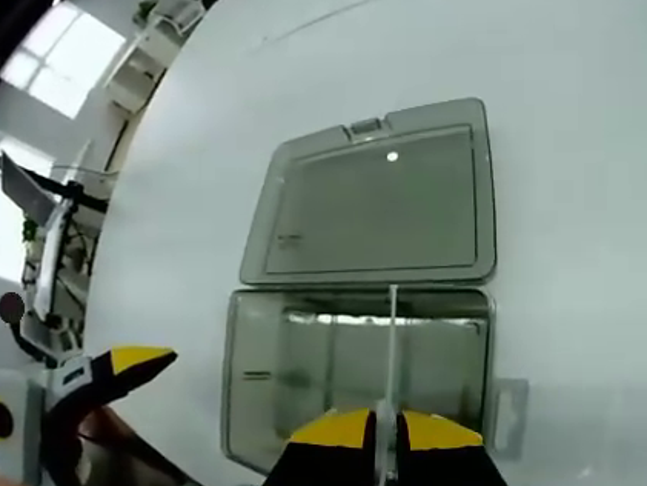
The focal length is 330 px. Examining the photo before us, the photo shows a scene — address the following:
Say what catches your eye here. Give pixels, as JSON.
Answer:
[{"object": "thin clear divider", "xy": [391, 339]}]

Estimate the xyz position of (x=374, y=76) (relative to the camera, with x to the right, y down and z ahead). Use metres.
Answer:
(0.041, -0.156, 0.273)

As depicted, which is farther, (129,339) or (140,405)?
(129,339)

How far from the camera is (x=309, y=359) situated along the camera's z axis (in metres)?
0.217

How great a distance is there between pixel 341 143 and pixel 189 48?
32.21 inches

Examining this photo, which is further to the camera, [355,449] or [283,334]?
[283,334]

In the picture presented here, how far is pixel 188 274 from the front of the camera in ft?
1.119

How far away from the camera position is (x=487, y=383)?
11.1 centimetres

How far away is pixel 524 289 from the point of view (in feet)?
0.499

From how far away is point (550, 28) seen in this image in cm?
18.4

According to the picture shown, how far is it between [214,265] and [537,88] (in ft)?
1.059

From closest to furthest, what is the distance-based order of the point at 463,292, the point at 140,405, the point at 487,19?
the point at 463,292 < the point at 487,19 < the point at 140,405

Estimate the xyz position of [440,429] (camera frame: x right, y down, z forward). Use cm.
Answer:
(3.4, 5.8, 8.4)

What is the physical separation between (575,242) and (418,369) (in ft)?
0.389

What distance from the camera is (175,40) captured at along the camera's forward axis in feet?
9.275

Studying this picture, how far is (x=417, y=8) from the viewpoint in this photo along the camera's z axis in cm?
28.0

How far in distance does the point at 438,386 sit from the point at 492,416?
56mm

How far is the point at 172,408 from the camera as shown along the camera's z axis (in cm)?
30.3
